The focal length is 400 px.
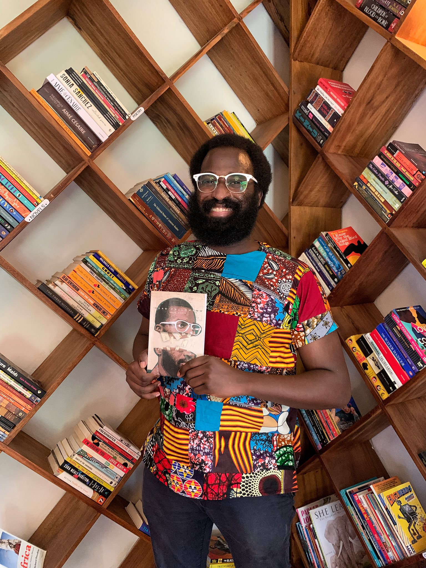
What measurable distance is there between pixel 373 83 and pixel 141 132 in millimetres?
1098

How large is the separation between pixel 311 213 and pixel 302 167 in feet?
0.78

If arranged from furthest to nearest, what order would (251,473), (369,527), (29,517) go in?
1. (29,517)
2. (369,527)
3. (251,473)

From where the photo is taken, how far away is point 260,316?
1.21 m

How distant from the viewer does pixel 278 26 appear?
2.20 m

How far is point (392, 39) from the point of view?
1.54 meters

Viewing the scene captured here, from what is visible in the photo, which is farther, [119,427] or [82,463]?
[119,427]

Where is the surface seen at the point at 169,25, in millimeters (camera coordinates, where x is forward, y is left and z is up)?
(2014, 222, 1305)

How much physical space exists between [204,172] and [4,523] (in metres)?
1.76

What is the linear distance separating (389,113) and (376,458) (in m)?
1.57

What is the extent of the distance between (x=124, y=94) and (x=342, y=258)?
1.32 m

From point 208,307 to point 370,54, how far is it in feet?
5.23

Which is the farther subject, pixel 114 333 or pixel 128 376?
pixel 114 333

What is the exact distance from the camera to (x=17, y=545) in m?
1.61

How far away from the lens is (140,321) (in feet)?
6.91

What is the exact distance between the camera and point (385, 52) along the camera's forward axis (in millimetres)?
1578

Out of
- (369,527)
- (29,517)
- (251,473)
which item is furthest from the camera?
(29,517)

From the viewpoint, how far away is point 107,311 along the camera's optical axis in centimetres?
171

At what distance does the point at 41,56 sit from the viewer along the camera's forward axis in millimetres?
1753

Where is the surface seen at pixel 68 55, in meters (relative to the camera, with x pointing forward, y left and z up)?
(1.82, 0.66, 1.04)

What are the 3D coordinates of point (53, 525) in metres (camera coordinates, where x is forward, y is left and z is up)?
(1.83, 0.73, -1.11)

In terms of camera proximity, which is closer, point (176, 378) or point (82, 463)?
point (176, 378)

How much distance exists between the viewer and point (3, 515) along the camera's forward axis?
178cm
